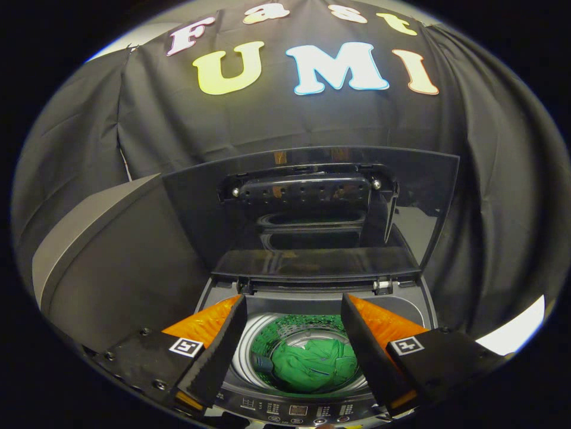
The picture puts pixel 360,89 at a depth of 0.538 meters.
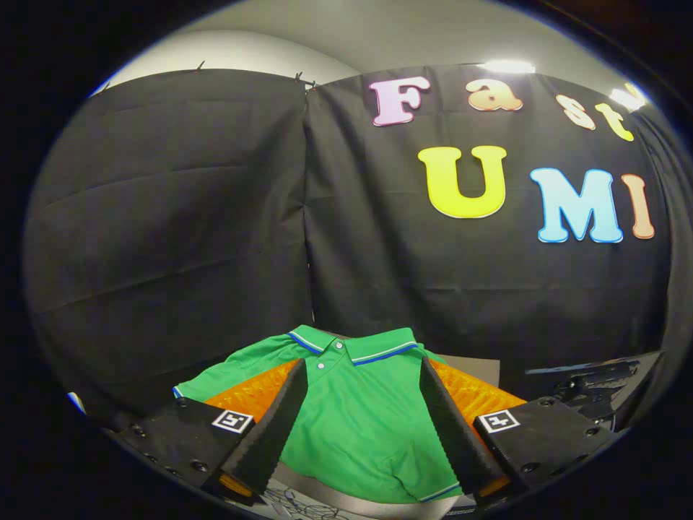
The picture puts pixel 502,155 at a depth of 0.637 meters.
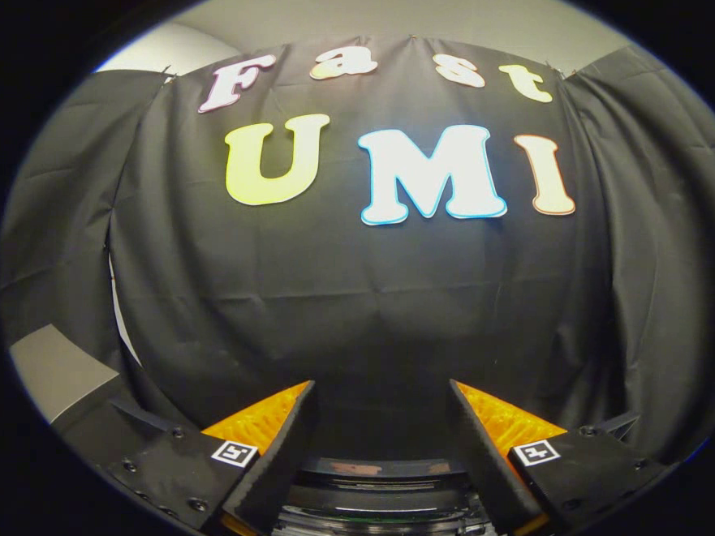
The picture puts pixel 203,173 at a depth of 0.679 meters.
